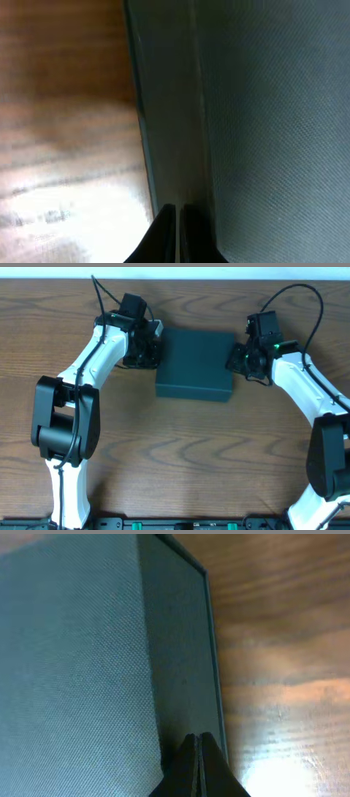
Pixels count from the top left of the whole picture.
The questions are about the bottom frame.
Input: Does the spot at pixel column 314, row 733 fall at a range of less than 20 cm from the camera? Return a boolean.
Output: true
Input: Could you work out the distance between the spot at pixel column 298, row 580 and the spot at pixel column 321, row 635?
Output: 4 cm
Input: How far is the spot at pixel column 346, row 680 from me, looking through this camera?
Output: 13 cm
Input: Depth to the spot at pixel column 295, row 560, please.
Output: 13 cm
Input: I want to know how far the spot at pixel column 314, row 692 is from the camera.
Output: 14 cm
Input: Please verify whether the lens is less than 8 cm from the spot at pixel column 321, row 635. Return a boolean.
Output: false
